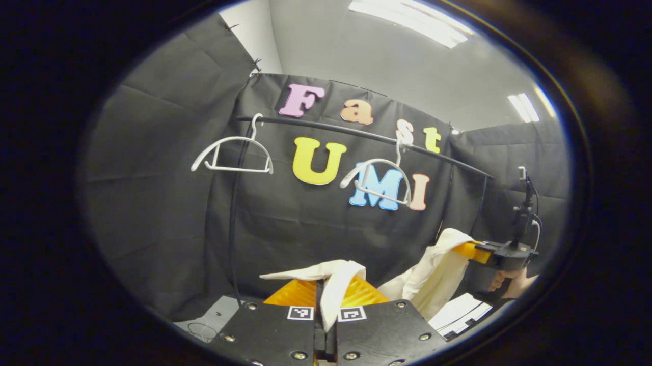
how far apart the spot at pixel (411, 75) and the spot at pixel (439, 90)
A) 26.5 cm
B) 12.7 cm
C) 6.1 cm
D) 55.4 cm
D
how far apart the spot at pixel (385, 234) and the spot at pixel (331, 242)
A) 136.2 cm
B) 35.9 cm
C) 70.0 cm
D) 265.0 cm
B
how far apart the spot at pixel (388, 85) and the spot at pixel (309, 159)
A) 143.0 cm
B) 358.4 cm
C) 90.3 cm
D) 226.4 cm
D
How far does the spot at pixel (309, 159) lie from the point of view of this shot?
A) 104.4 cm
B) 179.2 cm
C) 307.5 cm
A
Pick the farther one: the spot at pixel (331, 242) or the spot at pixel (388, 85).
A) the spot at pixel (388, 85)
B) the spot at pixel (331, 242)
A
